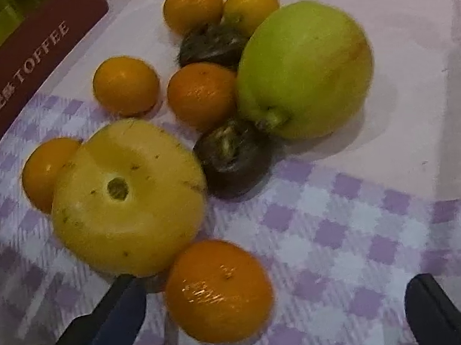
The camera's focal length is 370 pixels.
- Which direction, right or left from the camera's perspective, does the green pear @ column 307, row 65 travel if someone pushes it directly toward the orange @ column 220, row 296?
- Left.
- Is it accurate to tell a viewer of this photo that the green pear @ column 307, row 65 sits on the right side of the orange @ column 220, row 296?
- Yes.
